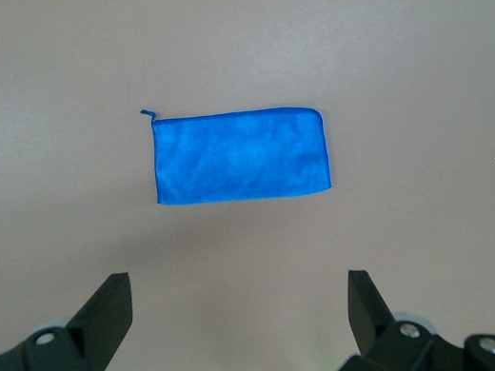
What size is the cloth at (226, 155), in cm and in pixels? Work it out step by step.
Actual size ≈ 29.2 cm
Edge pixels: (154, 157), (326, 154)
Size in the image = √((326 - 154)² + (157 - 154)²) = 172 px
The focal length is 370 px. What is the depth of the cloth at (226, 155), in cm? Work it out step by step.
Distance from the camera = focal length · actual size / size in the image = 370 · 29.2 / 172 = 62.8 cm
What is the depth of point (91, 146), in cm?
62.6
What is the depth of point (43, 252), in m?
0.645
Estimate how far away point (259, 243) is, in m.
0.643
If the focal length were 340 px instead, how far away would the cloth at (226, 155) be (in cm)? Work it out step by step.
Distance from the camera = focal length · actual size / size in the image = 340 · 29.2 / 172 = 57.7 cm
